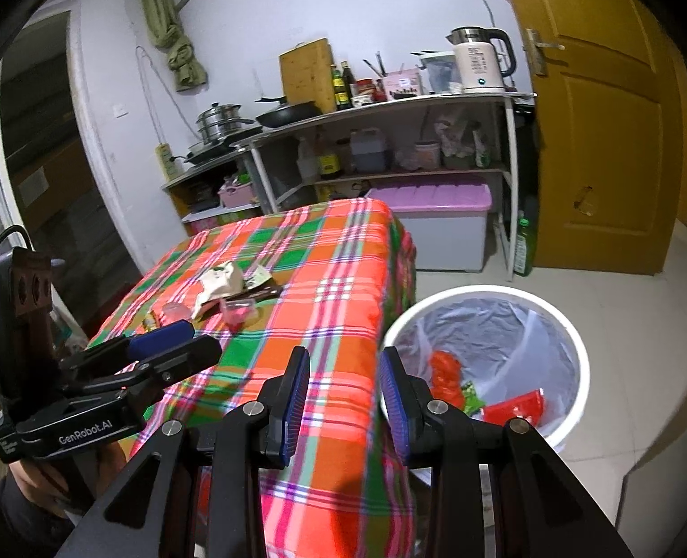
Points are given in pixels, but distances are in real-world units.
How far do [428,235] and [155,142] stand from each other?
5.165 feet

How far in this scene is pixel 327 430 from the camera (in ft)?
0.620

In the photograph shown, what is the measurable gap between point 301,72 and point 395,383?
151.3 centimetres

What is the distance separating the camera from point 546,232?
34.74 inches

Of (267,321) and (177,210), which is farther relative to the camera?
(177,210)

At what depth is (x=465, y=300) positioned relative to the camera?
0.347m

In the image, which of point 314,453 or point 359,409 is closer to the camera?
point 314,453

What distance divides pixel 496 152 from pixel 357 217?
0.966m

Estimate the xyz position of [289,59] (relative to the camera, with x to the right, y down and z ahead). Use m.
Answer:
(-0.284, -1.165, 1.094)

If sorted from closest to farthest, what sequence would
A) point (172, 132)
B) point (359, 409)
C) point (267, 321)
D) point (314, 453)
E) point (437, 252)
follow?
point (314, 453)
point (359, 409)
point (267, 321)
point (437, 252)
point (172, 132)

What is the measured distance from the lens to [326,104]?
1.140 metres

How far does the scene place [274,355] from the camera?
270mm

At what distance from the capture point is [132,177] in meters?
1.124

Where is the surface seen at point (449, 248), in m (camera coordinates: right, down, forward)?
(0.425, -0.124, 1.050)

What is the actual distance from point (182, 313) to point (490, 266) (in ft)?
3.792

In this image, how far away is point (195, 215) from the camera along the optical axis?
1.438 m

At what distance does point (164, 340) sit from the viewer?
173mm

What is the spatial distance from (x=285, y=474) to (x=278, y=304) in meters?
0.211

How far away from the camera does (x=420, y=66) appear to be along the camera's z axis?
834mm

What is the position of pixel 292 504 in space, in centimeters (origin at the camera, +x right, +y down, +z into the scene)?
(-3.6, 15.7, 14.1)

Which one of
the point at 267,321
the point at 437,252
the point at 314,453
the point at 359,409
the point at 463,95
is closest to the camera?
the point at 314,453

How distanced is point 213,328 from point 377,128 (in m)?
1.130

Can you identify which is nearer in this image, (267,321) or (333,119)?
(267,321)
